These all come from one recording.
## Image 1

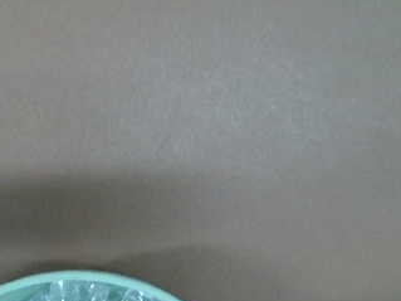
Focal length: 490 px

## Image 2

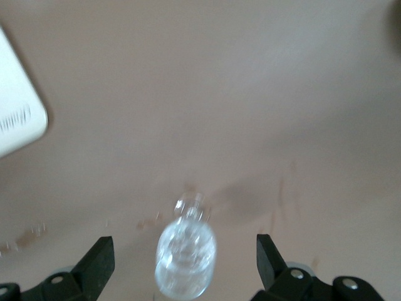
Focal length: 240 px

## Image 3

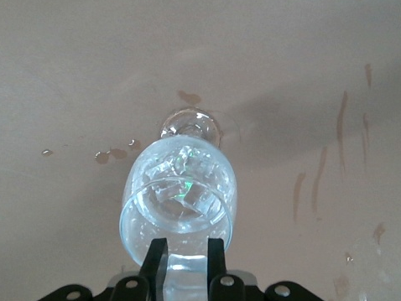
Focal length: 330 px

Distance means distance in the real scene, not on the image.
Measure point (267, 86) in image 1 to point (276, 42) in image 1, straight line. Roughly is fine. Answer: 2 centimetres
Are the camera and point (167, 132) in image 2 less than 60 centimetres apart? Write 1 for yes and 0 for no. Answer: 1
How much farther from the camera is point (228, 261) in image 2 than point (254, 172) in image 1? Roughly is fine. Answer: 26 centimetres
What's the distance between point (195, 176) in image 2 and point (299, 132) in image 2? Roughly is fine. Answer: 21 centimetres
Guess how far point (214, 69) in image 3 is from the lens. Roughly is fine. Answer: 35 centimetres
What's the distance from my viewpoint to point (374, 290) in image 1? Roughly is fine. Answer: 23 centimetres
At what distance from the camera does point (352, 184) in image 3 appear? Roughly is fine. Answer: 38 centimetres
